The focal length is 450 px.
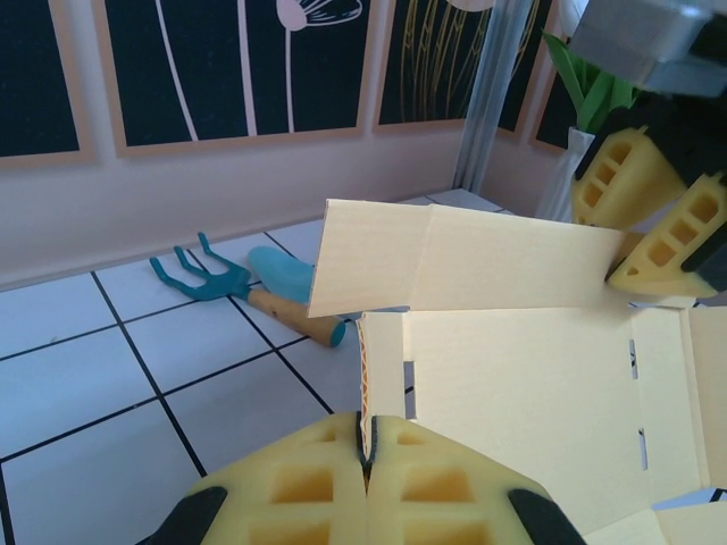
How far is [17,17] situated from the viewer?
36.5 cm

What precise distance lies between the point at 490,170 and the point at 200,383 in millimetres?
663

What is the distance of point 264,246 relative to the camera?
498 mm

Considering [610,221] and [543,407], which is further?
[610,221]

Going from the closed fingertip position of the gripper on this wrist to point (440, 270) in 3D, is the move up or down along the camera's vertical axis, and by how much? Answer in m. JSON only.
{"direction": "up", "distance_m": 0.036}

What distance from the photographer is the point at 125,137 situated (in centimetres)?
45.6

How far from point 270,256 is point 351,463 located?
1.423 ft

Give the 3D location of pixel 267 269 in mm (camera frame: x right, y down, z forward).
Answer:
(-99, -6, 473)

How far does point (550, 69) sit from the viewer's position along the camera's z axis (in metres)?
0.696

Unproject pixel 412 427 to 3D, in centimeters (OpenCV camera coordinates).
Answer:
(1.0, 2.9, 8.5)

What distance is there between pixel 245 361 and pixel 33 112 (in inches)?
11.61

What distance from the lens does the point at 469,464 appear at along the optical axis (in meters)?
0.070

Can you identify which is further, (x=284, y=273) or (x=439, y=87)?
(x=439, y=87)

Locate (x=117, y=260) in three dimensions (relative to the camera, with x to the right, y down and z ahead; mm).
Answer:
(-274, -16, 501)

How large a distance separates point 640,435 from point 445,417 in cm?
12.9

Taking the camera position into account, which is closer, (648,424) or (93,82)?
(648,424)

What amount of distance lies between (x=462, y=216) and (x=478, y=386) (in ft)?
0.224

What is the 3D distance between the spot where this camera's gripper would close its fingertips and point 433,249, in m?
0.075

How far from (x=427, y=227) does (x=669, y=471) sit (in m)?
0.202

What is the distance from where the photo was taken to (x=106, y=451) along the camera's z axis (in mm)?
294

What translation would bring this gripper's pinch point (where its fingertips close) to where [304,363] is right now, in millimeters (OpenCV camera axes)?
(-50, 42, 292)

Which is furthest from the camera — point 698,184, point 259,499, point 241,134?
point 241,134

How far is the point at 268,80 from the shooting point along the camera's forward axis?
52.6 centimetres

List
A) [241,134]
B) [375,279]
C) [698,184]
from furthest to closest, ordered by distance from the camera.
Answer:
[241,134] → [698,184] → [375,279]

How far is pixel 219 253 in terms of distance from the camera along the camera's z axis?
0.515m

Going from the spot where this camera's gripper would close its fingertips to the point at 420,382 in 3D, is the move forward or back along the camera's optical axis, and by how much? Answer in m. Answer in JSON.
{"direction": "forward", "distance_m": 0.067}

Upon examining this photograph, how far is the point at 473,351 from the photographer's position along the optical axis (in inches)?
6.84
